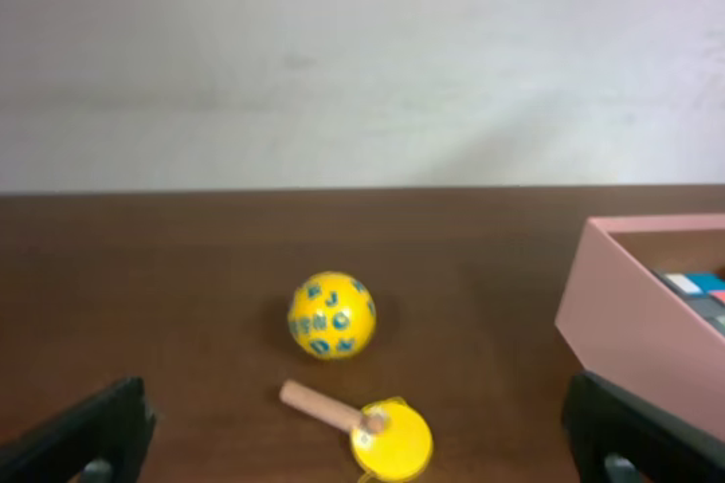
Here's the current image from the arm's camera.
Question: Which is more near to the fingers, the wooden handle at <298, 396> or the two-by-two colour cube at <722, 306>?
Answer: The wooden handle

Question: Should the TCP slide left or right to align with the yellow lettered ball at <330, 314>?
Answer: Left

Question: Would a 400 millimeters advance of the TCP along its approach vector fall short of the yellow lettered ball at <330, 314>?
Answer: No

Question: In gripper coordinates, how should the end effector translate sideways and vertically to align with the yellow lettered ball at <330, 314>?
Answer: 20 millimeters left / 106 millimeters down

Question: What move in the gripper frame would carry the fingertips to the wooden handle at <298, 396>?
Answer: 40 millimeters left / 146 millimeters down / 143 millimeters forward

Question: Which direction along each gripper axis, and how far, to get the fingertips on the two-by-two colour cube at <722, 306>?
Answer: 263 millimeters right / 107 millimeters down / 190 millimeters forward

